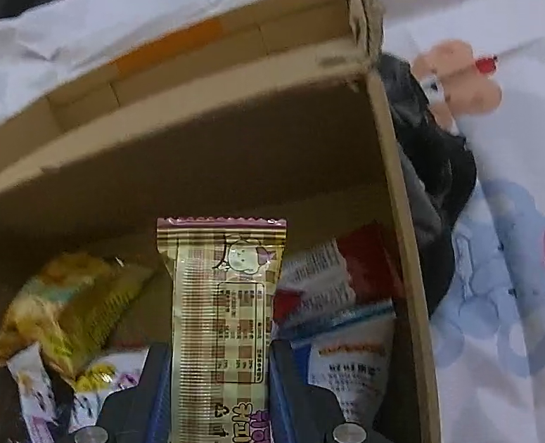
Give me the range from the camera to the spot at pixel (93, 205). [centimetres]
Roughly 23 centimetres.
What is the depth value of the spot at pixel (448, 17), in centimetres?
Depth: 35 centimetres.
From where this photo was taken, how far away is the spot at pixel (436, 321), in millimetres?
The depth is 229 millimetres.
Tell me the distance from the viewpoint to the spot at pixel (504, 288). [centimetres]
It's 22 centimetres away.
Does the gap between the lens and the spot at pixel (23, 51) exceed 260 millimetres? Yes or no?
Yes
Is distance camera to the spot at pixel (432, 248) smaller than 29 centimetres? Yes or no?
Yes
